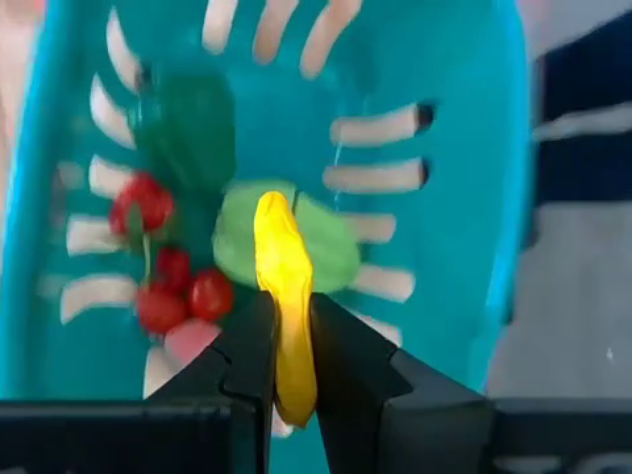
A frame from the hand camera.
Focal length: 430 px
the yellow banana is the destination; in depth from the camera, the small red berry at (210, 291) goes closer
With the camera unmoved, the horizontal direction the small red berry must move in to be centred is right.
